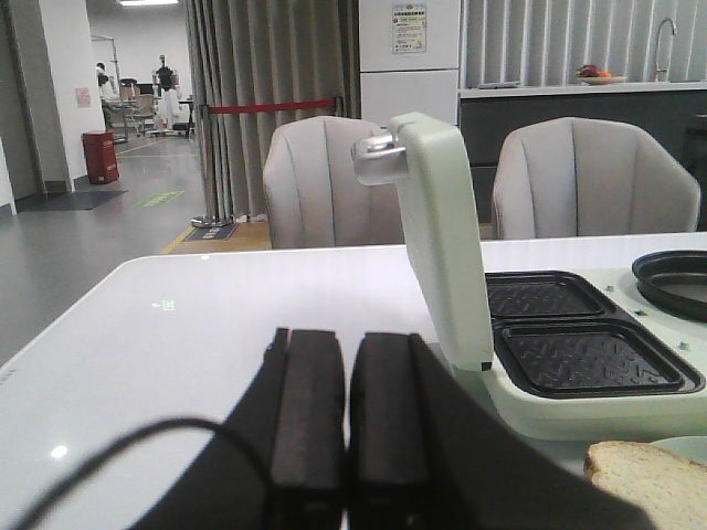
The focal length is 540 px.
Measured from the camera, the spot at pixel (291,423) is 3.3 in away.
From the viewpoint of this photo, the spot at pixel (571,128) is 55.4 in away.
The distance between the lens and the spot at pixel (345,199) is 69.7 in.
Of the spot at pixel (397,394) and the spot at pixel (674,436), the more remote from the camera is the spot at pixel (674,436).
